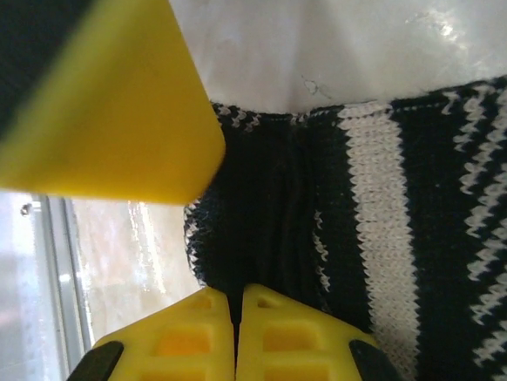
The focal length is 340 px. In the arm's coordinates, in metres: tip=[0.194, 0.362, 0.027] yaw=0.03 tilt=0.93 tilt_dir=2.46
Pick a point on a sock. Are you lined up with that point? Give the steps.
Sock: at (388, 223)
Going straight down, the gripper lands at: (272, 294)
Error right in the picture ≈ 0.040 m
Error up in the picture ≈ 0.023 m
Picture right, in the arm's axes = (cos(yaw), sin(yaw)) = (cos(0.03), sin(0.03)) = (1.000, 0.030)
Picture up, in the arm's axes = (-sin(yaw), cos(yaw)) = (-0.030, 1.000)
Move = error right · picture right + error up · picture up = 0.040 · (1.000, 0.030) + 0.023 · (-0.030, 1.000) = (0.039, 0.024) m
Goal = tip + move = (0.194, 0.362) + (0.039, 0.024) = (0.233, 0.386) m
Length of the move = √(0.039² + 0.024²) = 0.046 m
Lined up (within 0.02 m)? 0.046 ≥ 0.02, so no
